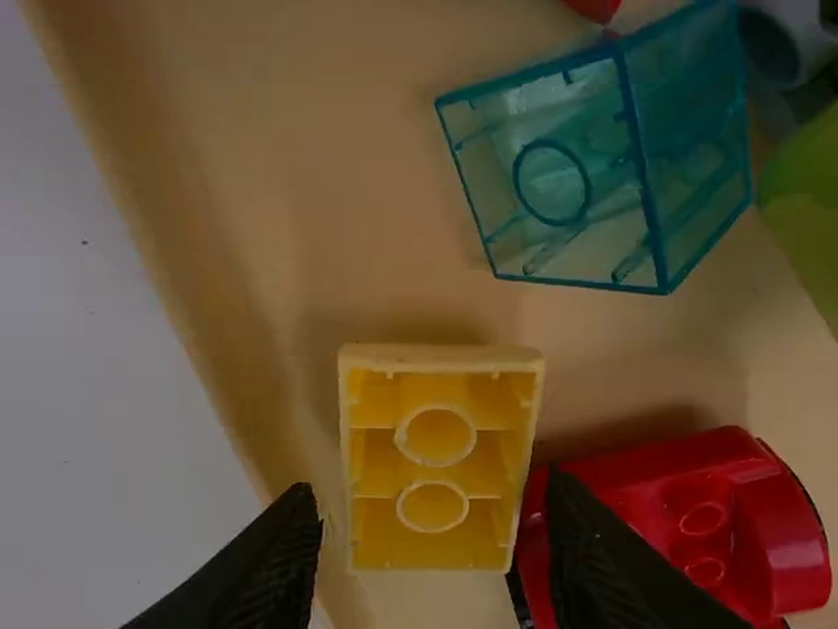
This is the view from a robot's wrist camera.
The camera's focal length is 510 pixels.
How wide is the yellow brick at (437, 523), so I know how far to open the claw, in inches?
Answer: 1.3
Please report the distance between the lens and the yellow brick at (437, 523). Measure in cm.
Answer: 9.2
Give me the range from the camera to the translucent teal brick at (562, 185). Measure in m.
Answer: 0.074
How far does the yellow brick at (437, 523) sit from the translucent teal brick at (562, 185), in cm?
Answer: 6.2
